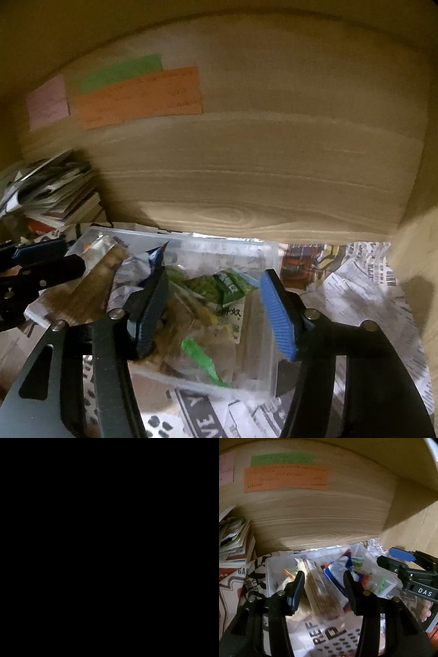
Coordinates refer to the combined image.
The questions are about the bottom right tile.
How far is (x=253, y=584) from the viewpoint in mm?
182

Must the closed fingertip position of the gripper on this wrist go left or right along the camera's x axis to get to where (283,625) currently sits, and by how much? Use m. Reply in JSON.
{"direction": "left", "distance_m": 0.021}

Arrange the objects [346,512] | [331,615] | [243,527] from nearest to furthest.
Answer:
[331,615], [243,527], [346,512]

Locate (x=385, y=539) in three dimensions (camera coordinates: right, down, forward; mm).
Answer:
(267, -38, 433)

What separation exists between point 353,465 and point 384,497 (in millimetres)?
186

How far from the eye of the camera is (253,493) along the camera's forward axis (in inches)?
6.48

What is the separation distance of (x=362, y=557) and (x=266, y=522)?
0.273 metres

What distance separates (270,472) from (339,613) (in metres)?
0.285

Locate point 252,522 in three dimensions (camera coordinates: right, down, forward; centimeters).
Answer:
(-18.9, -6.4, 20.3)

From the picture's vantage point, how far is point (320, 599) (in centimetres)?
11.6

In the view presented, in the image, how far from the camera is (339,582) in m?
0.158

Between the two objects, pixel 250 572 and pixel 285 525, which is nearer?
pixel 250 572

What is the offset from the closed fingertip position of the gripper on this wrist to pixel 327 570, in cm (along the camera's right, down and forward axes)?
(0.4, 0.5, 4.1)

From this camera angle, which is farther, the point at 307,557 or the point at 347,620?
the point at 307,557

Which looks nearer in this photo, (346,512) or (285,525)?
(285,525)

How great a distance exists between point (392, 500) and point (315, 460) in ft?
1.162

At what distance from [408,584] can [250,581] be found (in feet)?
0.928

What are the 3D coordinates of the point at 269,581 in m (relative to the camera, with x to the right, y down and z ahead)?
(-0.101, 0.058, 0.149)

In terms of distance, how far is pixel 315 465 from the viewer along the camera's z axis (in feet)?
0.605

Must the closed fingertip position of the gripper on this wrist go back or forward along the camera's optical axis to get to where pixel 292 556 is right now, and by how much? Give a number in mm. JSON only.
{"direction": "forward", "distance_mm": 85}

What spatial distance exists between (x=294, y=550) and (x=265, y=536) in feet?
0.333

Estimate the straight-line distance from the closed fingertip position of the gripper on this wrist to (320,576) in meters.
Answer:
0.021

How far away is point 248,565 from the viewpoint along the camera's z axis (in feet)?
0.495

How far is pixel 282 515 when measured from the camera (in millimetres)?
233

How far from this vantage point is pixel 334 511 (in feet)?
0.946

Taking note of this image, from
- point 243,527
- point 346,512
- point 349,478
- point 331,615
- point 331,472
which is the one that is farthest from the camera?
point 346,512

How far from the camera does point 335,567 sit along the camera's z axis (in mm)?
172
